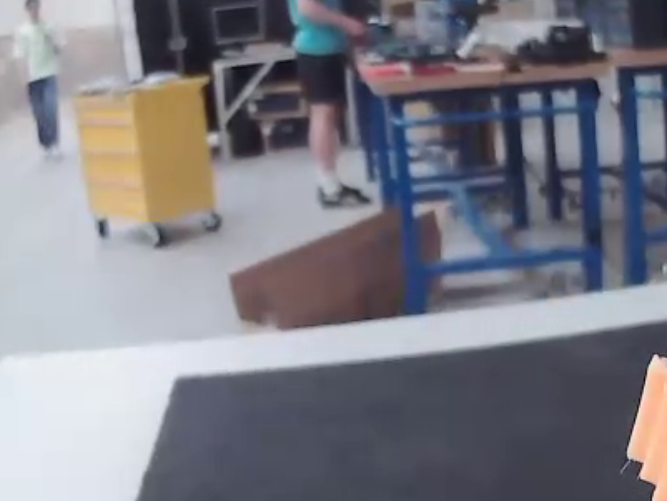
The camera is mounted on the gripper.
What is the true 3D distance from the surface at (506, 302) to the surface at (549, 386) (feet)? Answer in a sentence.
They're about 9.7 ft apart.

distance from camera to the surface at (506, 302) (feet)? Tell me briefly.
Roughly 12.5 ft.

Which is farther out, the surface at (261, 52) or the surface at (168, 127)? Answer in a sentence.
The surface at (261, 52) lies farther out.

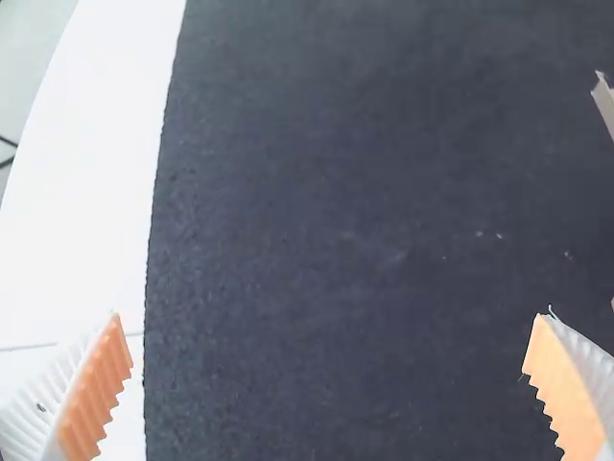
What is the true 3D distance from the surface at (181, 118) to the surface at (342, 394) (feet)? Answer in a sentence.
They're about 1.2 ft apart.

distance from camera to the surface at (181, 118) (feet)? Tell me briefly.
Roughly 1.8 ft.

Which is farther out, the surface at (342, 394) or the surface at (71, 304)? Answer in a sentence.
The surface at (71, 304) lies farther out.

